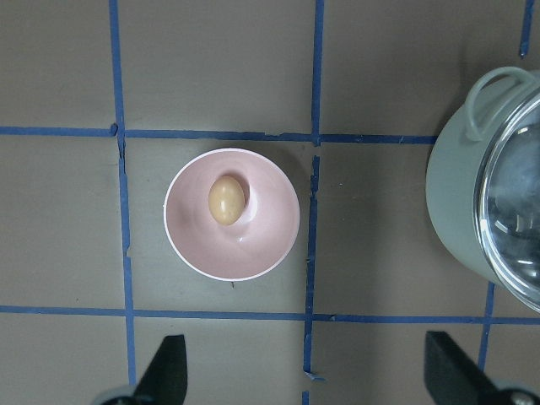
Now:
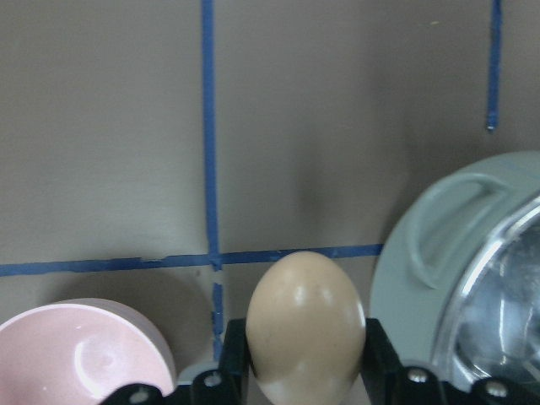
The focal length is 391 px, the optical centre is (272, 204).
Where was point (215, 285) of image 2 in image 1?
[315, 157]
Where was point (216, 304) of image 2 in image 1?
[314, 170]
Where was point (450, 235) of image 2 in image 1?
[492, 109]
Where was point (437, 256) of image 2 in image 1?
[483, 122]
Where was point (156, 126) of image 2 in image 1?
[283, 37]
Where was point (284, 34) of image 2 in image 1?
out of view
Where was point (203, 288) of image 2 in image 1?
[306, 158]
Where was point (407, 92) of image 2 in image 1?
[465, 23]
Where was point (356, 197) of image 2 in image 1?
[420, 99]
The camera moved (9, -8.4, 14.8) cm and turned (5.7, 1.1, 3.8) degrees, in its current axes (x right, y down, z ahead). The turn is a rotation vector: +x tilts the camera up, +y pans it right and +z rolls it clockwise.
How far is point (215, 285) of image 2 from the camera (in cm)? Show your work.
In image 1: (315, 157)
Lens distortion: small
Corrected for the turn = (315, 157) rotated by (-5.7, -1.1, -3.8) degrees = (305, 194)
Disparity in y = 194 - 285 = -91 px
Pixels from centre = 194 - 204 = -10 px
Depth = (focal length · move down - pixels from centre · move ahead) / disparity = (391 · (-8.4) - (-10) · 14.8) / (-91) = (-3284.4 - (-148)) / (-91) = -3136.4 / (-91) = 34.5 cm
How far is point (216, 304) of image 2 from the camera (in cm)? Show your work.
In image 1: (314, 170)
Lens distortion: small
Corrected for the turn = (314, 170) rotated by (-5.7, -1.1, -3.8) degrees = (305, 207)
Disparity in y = 207 - 304 = -97 px
Pixels from centre = 207 - 204 = 3 px
Depth = (focal length · move down - pixels from centre · move ahead) / disparity = (391 · (-8.4) - 3 · 14.8) / (-97) = (-3284.4 - 44.4) / (-97) = -3328.8 / (-97) = 34.3 cm
